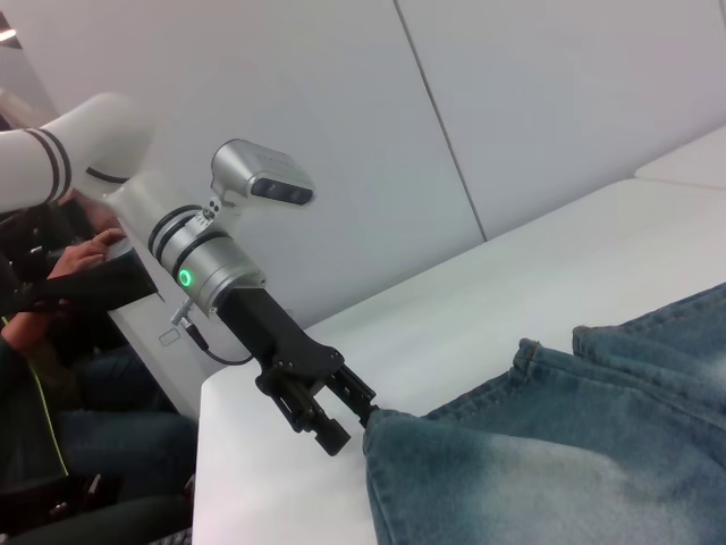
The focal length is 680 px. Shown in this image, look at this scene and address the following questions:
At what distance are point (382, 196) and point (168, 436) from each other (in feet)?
2.71

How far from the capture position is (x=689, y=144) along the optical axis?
0.91 m

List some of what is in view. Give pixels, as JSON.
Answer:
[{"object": "seated person", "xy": [68, 261]}]

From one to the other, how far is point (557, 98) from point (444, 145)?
157mm

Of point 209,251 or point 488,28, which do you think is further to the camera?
point 488,28

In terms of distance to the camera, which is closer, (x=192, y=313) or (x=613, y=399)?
(x=613, y=399)

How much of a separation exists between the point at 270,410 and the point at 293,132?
33.0cm

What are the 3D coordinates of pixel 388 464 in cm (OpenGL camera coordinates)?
(1.2, -12.4, -44.7)

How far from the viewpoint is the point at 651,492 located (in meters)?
0.36

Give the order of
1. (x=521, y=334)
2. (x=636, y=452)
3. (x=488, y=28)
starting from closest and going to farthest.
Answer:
1. (x=636, y=452)
2. (x=521, y=334)
3. (x=488, y=28)

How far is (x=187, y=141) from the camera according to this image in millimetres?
785

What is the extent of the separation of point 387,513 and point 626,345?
0.20 metres

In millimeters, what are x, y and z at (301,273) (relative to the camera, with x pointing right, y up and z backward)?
(-87, 1, -855)

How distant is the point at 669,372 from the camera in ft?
1.44

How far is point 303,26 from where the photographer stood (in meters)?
0.78

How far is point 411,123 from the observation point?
836 millimetres

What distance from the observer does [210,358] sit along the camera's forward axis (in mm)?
860

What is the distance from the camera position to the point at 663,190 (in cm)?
78.5
